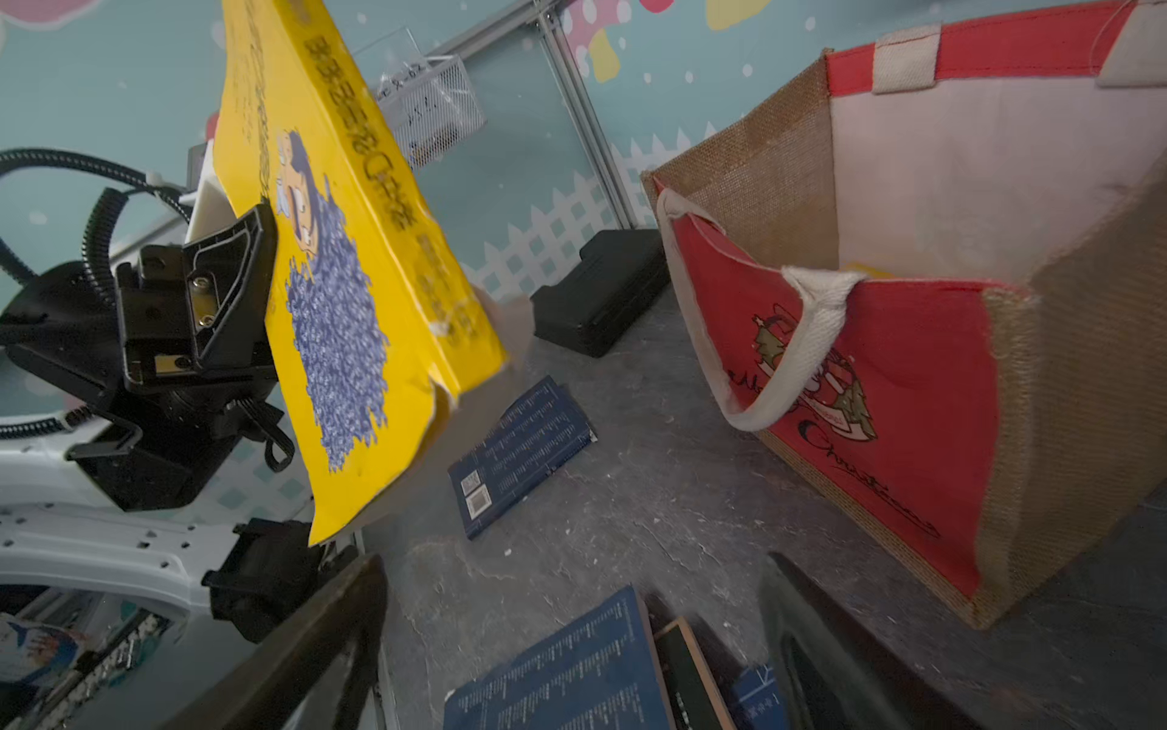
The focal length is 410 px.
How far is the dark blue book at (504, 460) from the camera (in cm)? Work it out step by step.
True span ≈ 19.1 cm
Edge pixels: (456, 499), (575, 404)
Span in pixels = √((575 − 456)² + (499 − 404)²) = 152 px
Depth = focal length × true span ÷ span in pixels = 410 × 19.1 ÷ 152 = 51.5 cm
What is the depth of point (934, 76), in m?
0.282
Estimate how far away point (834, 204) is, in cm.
38.4
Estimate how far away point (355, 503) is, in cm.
13.2
